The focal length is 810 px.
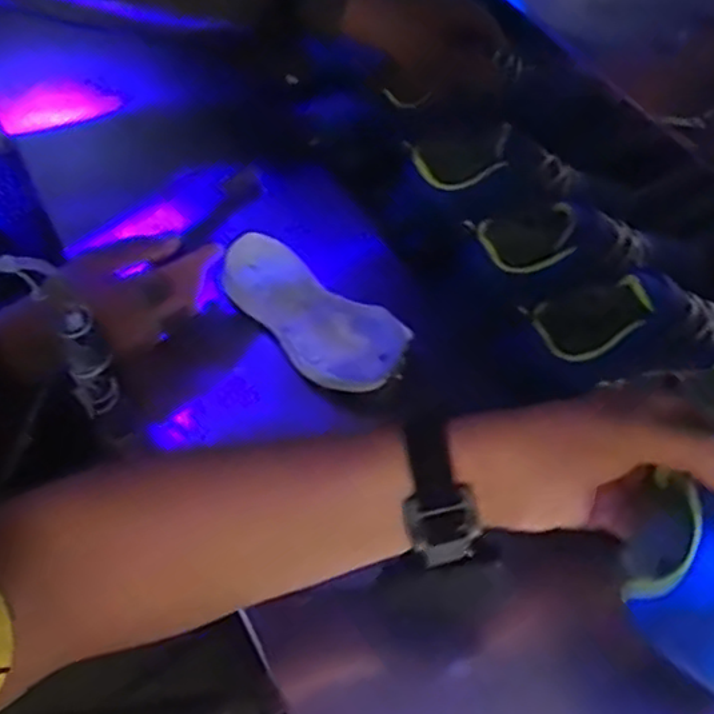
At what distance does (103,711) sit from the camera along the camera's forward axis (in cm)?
112.1

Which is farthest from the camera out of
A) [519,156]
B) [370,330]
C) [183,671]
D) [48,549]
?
[183,671]

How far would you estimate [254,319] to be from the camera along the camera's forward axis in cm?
64.0

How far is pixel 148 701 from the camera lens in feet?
3.70

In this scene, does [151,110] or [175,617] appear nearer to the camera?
[175,617]

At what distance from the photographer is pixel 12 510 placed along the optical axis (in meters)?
0.38

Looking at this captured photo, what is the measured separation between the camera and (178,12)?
0.71 meters

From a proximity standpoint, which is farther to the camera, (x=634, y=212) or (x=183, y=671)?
(x=183, y=671)

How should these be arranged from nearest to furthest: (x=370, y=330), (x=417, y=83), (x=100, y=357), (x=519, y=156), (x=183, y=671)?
(x=100, y=357) → (x=370, y=330) → (x=519, y=156) → (x=417, y=83) → (x=183, y=671)

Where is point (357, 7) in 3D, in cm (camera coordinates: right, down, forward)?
(0.0, -30.0, 69.4)

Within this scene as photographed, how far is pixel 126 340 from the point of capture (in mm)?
612

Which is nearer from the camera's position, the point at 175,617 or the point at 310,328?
the point at 175,617

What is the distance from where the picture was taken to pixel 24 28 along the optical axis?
0.77 metres

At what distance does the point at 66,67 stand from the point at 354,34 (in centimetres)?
30.5

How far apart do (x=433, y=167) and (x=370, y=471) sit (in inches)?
14.10

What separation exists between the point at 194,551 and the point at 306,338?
25.1 centimetres

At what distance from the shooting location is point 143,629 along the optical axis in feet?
1.30

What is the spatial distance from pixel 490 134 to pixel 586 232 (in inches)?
4.91

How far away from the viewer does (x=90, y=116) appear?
80.0 centimetres

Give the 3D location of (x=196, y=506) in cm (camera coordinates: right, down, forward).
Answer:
(-7.8, 7.2, 39.7)

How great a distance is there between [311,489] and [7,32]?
605 mm

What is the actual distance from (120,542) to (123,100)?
540 millimetres

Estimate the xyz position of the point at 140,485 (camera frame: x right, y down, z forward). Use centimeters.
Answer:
(-10.3, 6.1, 39.2)
